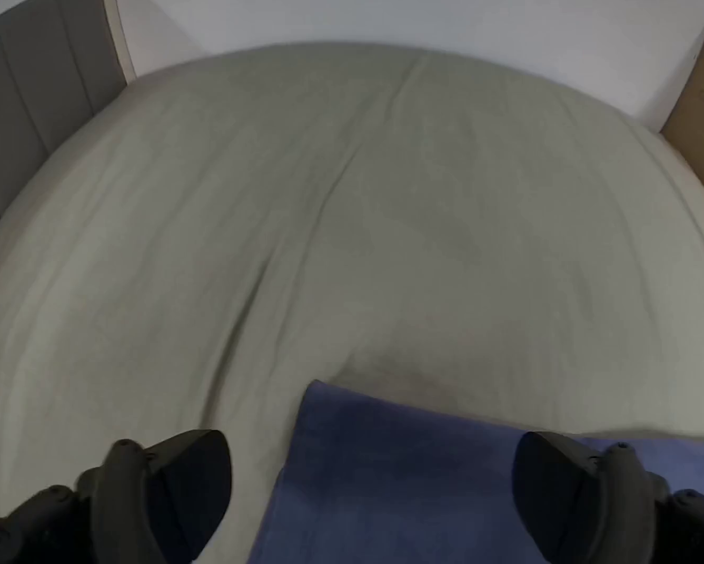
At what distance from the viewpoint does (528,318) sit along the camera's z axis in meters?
0.154

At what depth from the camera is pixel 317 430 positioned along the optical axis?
0.122 m

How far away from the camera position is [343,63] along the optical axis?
16.08 inches

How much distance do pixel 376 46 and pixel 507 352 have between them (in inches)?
25.14

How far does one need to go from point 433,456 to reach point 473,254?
122mm

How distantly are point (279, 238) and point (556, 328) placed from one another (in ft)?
0.591

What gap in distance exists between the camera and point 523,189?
22.2 centimetres

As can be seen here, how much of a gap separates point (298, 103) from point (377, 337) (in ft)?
0.969

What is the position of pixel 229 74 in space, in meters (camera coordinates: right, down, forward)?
(-0.210, -0.349, 0.402)

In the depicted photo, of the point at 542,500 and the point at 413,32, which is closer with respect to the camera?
the point at 542,500

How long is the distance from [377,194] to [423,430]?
0.158m

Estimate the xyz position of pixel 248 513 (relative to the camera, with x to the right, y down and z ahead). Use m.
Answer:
(-0.047, 0.100, 0.101)

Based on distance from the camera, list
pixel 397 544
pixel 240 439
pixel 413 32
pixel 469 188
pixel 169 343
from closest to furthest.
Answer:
pixel 397 544 → pixel 240 439 → pixel 169 343 → pixel 469 188 → pixel 413 32

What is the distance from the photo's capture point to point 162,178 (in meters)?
0.233

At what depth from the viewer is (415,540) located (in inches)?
3.63

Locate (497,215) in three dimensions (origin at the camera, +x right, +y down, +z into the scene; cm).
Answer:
(10.7, -5.1, 20.1)

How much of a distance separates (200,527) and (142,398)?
10.0cm

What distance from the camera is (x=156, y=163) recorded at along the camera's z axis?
0.822 feet

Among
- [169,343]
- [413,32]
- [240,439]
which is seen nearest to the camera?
[240,439]

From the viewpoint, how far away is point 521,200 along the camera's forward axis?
213 mm

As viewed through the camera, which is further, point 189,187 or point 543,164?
point 543,164

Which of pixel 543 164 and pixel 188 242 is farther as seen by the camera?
pixel 543 164

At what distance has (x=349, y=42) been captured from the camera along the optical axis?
514 mm
